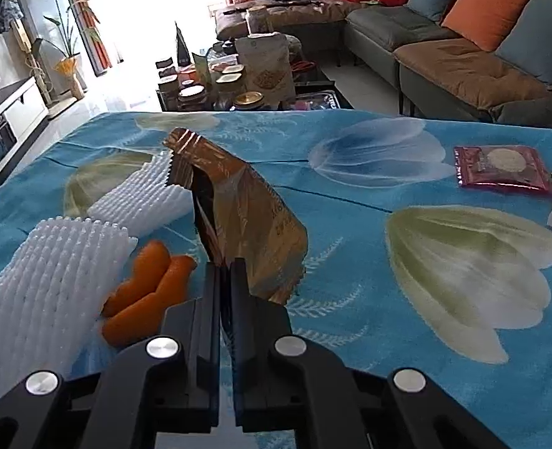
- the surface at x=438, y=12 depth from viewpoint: 1641 mm
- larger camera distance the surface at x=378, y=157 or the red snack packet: the surface at x=378, y=157
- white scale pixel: not in view
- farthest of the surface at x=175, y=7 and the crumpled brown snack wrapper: the surface at x=175, y=7
